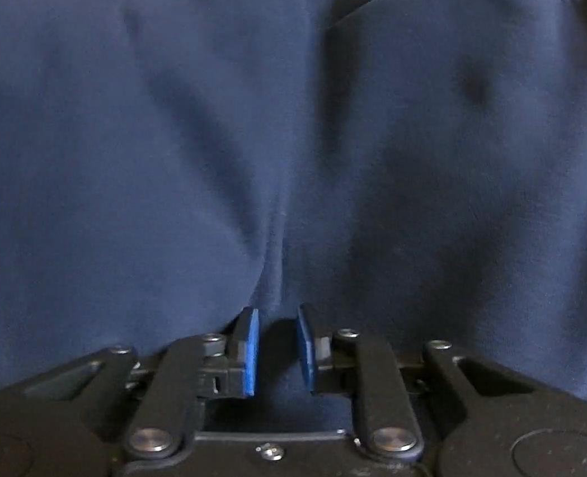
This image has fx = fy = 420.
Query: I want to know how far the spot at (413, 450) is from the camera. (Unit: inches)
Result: 2.1 inches
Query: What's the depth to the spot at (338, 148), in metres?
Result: 0.156 metres
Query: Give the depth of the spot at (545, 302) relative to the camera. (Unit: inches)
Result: 4.9 inches
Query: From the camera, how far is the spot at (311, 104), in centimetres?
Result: 16.7 centimetres
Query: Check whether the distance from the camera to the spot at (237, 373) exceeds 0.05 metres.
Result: Yes
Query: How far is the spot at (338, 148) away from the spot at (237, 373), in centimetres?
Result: 9.5 centimetres
